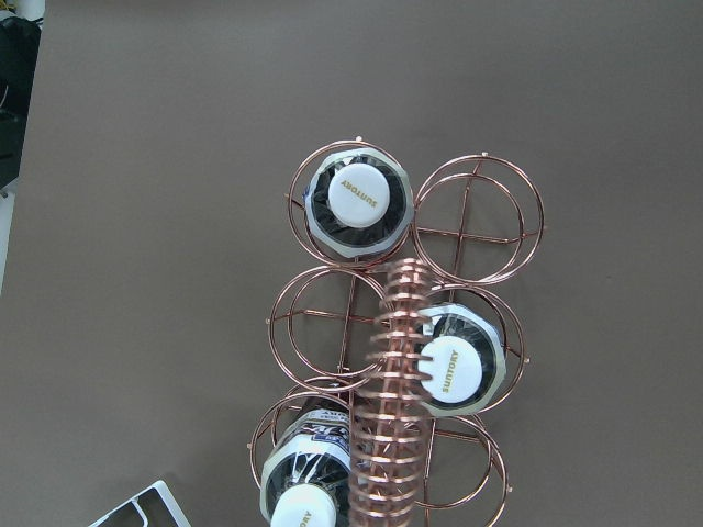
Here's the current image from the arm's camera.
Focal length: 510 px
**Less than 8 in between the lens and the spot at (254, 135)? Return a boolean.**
false

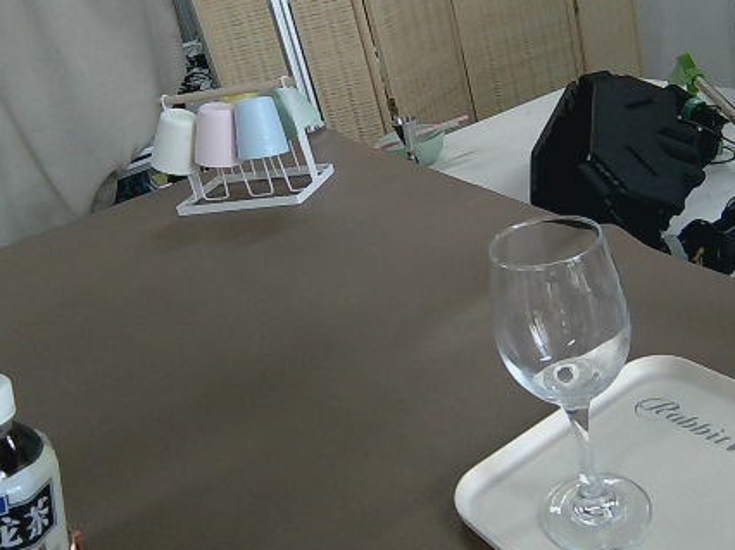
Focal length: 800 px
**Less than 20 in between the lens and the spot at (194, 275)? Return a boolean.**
false

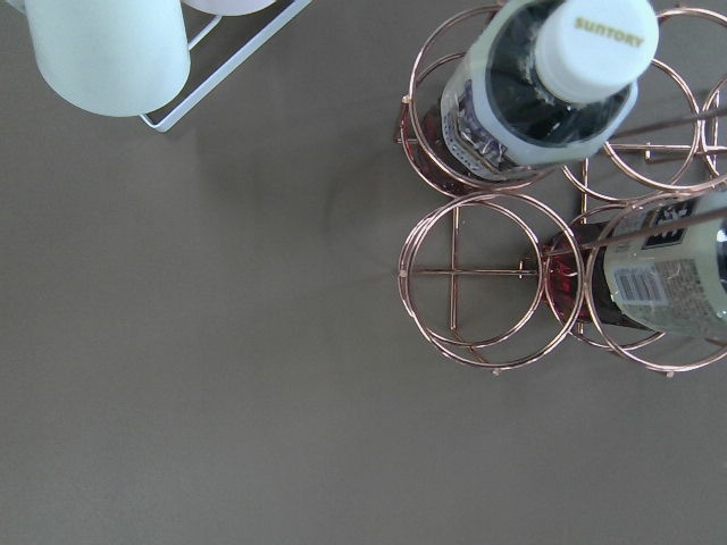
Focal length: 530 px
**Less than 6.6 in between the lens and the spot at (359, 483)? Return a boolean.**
false

